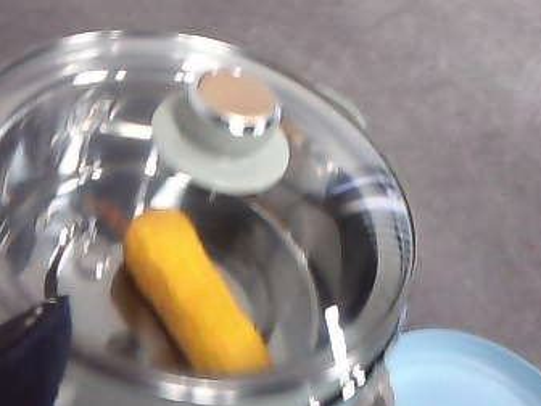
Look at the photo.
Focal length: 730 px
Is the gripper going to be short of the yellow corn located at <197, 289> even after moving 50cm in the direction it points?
No

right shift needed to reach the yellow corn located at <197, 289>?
No

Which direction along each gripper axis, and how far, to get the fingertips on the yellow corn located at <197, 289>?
Left: 6.8cm; down: 13.3cm; forward: 24.1cm

